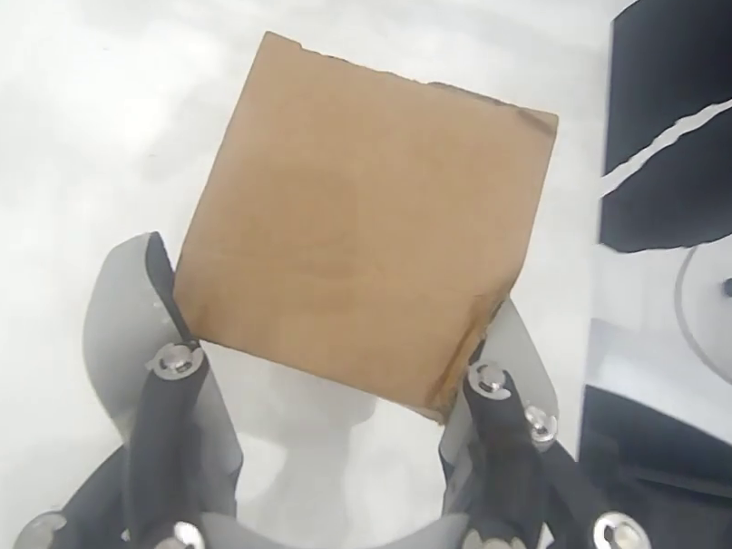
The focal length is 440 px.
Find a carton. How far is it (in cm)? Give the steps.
Position in the image: (365, 228)
Edges: (211, 170), (518, 275)
Apparent size = √((518 − 211)² + (275 − 170)²) = 324 px
Actual size ≈ 8.4 cm
Distance from the camera = focal length × actual size ÷ apparent size = 440 × 8.4 ÷ 324 = 11.4 cm
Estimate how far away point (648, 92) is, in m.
0.739
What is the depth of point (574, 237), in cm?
29.2
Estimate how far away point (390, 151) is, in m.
0.114
